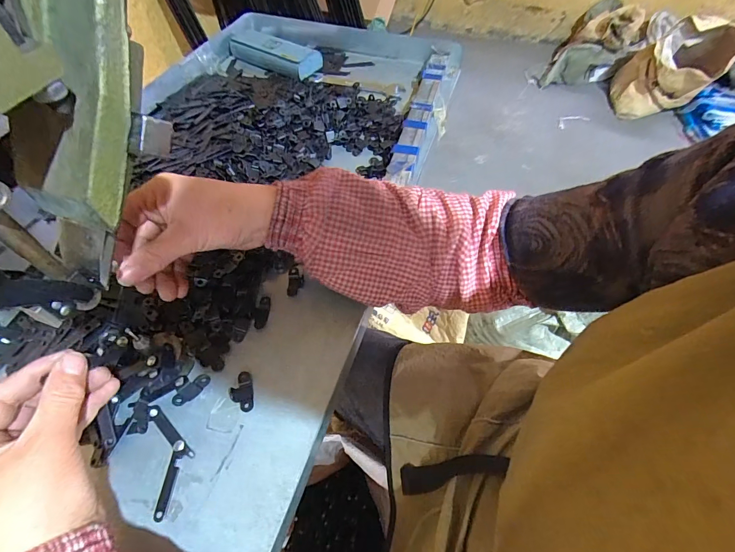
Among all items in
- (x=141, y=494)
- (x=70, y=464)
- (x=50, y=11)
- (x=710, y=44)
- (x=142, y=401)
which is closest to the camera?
(x=50, y=11)

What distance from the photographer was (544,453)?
0.744 ft

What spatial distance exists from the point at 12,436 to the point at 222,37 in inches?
25.97

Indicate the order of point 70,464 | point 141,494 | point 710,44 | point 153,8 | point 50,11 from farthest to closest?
1. point 710,44
2. point 153,8
3. point 141,494
4. point 70,464
5. point 50,11

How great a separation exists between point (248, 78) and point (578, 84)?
213.5 cm

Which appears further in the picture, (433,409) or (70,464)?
(433,409)

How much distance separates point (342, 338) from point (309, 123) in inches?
12.45

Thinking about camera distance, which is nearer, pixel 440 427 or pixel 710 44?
pixel 440 427

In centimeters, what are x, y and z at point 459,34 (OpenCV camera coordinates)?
(58.4, -153.0, 232.7)

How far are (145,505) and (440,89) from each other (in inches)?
23.56

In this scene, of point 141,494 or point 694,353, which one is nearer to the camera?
point 694,353

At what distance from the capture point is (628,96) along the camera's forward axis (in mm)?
1866

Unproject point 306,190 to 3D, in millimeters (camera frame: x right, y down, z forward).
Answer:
(-51, -71, 304)

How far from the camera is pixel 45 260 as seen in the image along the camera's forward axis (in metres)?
0.205

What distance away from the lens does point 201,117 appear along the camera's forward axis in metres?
0.508

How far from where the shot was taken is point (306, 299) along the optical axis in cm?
36.4

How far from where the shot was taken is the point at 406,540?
18.58 inches

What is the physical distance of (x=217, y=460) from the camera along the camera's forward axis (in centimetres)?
28.0

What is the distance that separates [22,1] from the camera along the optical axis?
0.158 metres

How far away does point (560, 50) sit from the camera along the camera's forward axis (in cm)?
217.5

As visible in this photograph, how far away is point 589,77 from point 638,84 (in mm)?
274

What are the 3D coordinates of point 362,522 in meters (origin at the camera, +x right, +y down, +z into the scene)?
(-0.011, 0.525, 0.780)

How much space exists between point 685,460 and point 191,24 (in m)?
1.581
